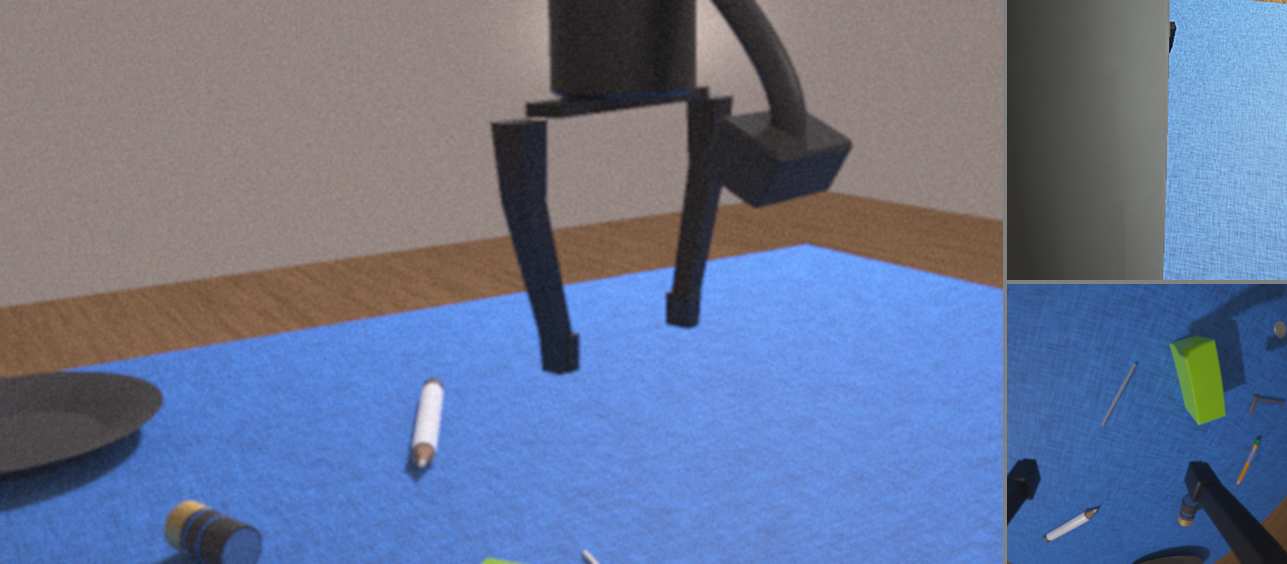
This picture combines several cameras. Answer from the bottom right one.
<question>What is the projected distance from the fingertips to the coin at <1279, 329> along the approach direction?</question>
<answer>12.1 cm along the approach axis.</answer>
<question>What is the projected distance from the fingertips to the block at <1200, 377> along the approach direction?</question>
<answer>7.8 cm along the approach axis.</answer>
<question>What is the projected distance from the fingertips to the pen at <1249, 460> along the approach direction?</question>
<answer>11.6 cm along the approach axis.</answer>
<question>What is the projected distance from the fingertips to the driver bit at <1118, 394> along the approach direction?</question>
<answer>11.9 cm along the approach axis.</answer>
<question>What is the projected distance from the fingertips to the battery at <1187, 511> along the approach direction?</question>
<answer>9.8 cm along the approach axis.</answer>
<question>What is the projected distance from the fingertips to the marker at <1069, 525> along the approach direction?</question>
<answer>10.8 cm along the approach axis.</answer>
